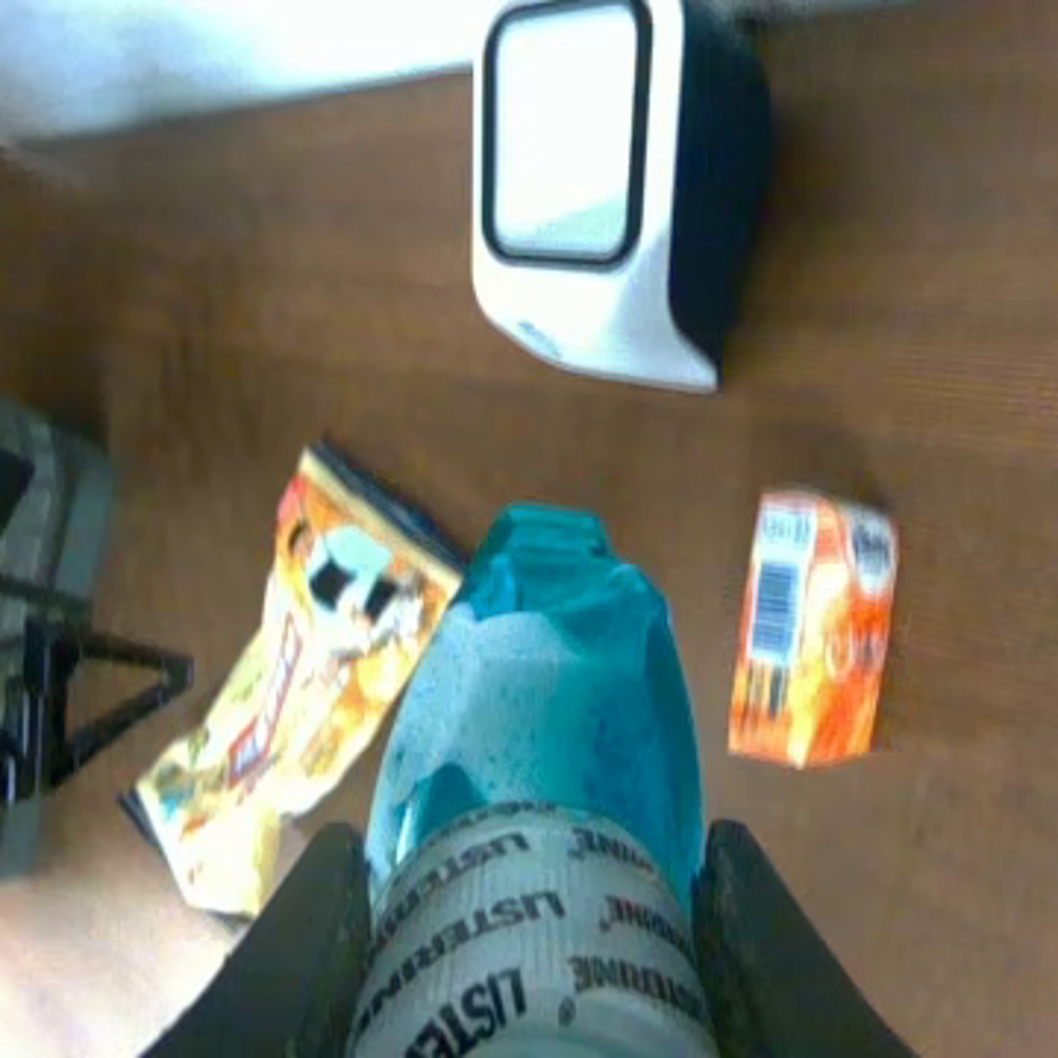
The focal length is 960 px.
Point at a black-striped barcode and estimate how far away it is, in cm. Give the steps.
Pixel: (774, 618)
Edge pixels: (771, 662), (777, 562)
Apparent size = √((777 − 771)² + (662 − 562)²) = 100 px
True size ≈ 2.8 cm
Depth = focal length × true size / apparent size = 960 × 2.8 / 100 = 26.9 cm
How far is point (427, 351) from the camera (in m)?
0.459
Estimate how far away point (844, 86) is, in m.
0.331
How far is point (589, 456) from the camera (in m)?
0.387
